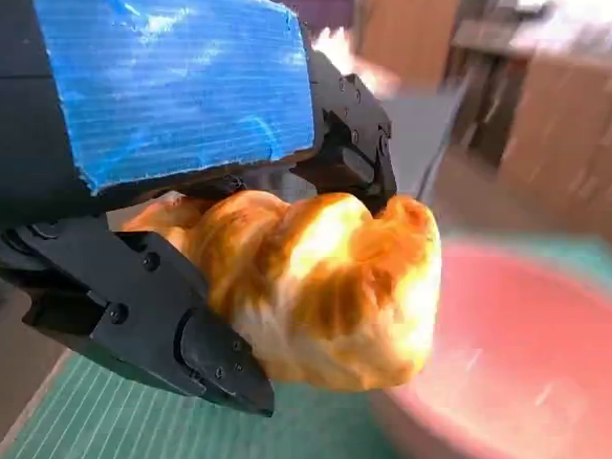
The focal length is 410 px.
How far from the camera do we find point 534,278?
12.43 inches

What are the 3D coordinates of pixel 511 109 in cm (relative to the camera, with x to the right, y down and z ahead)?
(126.3, -73.6, 247.4)

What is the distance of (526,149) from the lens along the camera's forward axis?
233.9cm

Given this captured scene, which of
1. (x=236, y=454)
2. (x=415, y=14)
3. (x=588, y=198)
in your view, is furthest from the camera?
(x=415, y=14)

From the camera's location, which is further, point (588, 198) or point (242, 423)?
point (588, 198)

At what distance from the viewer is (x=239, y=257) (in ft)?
0.348

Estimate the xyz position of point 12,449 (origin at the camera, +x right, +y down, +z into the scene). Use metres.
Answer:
(-0.178, 0.133, 0.252)

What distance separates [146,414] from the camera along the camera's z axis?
0.280 meters

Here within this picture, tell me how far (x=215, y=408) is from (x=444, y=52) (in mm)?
2960

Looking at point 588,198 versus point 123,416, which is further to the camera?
point 588,198

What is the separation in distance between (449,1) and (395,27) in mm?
364

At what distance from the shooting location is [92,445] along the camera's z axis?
0.258 m

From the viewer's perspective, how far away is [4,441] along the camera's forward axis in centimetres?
25.4

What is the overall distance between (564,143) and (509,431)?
2240 millimetres

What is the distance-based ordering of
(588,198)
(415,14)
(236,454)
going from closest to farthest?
1. (236,454)
2. (588,198)
3. (415,14)

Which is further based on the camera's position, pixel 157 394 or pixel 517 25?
pixel 517 25

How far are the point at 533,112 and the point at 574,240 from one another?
6.910ft

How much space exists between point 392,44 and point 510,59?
75.4cm

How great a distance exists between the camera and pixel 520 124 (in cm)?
239.5

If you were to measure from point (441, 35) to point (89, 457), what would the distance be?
118.48 inches

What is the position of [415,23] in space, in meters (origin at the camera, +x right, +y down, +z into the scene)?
(0.721, -1.356, 2.663)

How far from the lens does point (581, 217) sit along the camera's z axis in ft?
6.380

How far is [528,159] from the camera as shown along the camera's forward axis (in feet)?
7.632
